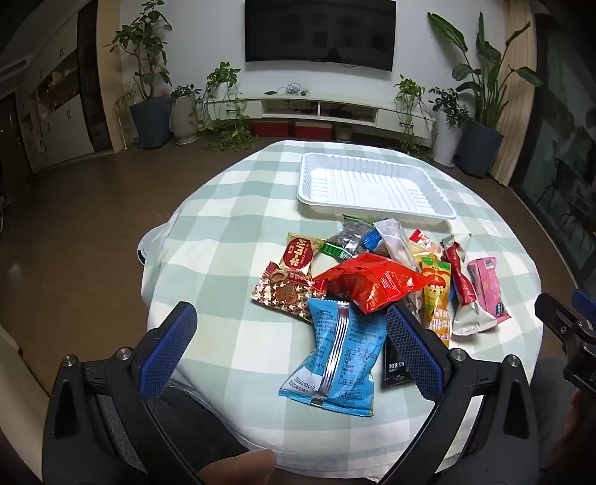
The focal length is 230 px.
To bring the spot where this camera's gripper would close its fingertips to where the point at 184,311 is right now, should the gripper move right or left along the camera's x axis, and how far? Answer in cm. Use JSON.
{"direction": "left", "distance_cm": 4.7}

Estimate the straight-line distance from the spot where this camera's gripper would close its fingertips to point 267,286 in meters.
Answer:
0.114

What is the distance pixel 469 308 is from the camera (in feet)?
0.634

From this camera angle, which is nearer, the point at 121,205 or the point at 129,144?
the point at 121,205

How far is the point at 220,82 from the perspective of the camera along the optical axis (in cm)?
162.0

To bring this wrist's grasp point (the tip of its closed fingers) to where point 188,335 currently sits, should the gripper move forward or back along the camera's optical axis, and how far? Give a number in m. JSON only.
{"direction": "back", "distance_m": 0.040}

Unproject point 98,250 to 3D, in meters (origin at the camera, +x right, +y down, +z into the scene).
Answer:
(-1.096, 0.069, 0.964)

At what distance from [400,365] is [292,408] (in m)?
0.100

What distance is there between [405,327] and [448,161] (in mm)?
2296

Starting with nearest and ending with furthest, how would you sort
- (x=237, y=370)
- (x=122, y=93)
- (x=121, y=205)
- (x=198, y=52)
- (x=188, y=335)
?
1. (x=188, y=335)
2. (x=237, y=370)
3. (x=121, y=205)
4. (x=198, y=52)
5. (x=122, y=93)

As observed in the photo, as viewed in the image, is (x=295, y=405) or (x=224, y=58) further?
(x=224, y=58)

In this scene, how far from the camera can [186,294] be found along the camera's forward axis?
23.6cm

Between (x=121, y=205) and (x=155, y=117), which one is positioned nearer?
(x=121, y=205)

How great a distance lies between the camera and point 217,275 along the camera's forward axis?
0.259 metres

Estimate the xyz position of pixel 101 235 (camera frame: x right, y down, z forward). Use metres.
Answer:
(-1.160, -0.019, 1.050)

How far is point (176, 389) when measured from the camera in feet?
0.540

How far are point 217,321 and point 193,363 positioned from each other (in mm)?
52

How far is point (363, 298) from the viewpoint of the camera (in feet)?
0.564

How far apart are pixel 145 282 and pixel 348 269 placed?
25.0 centimetres

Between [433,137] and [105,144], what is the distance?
3.683 meters

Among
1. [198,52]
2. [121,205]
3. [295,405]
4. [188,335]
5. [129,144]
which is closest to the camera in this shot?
[188,335]

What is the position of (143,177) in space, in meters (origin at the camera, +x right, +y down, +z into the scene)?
(-1.190, -0.497, 1.533)

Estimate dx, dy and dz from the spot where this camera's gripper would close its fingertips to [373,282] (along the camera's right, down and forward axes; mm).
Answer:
(68, 1, 48)

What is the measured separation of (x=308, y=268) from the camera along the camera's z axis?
25.1cm

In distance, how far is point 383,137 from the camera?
74.98 inches

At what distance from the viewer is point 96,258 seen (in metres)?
0.925

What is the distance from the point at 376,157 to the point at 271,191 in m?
0.321
